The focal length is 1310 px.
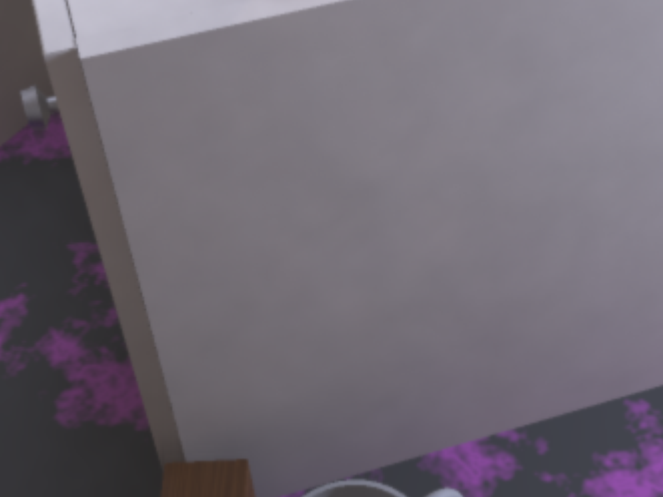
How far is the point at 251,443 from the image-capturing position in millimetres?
766

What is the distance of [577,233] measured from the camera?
0.72 metres

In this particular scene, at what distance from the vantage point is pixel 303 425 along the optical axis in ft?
2.52

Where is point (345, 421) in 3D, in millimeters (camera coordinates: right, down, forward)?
(8, 102, 776)

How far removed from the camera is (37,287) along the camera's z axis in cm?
95.0

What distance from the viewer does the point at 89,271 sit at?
95.7cm

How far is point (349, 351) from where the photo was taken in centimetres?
73.4

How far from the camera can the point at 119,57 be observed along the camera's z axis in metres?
0.56

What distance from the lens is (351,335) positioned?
72.5 cm

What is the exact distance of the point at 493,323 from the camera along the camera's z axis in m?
0.75
